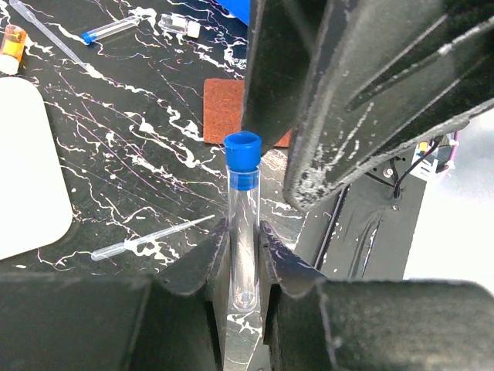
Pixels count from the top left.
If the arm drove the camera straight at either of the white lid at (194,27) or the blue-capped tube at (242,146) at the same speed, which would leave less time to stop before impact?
the blue-capped tube
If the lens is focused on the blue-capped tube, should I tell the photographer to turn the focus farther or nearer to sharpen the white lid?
farther
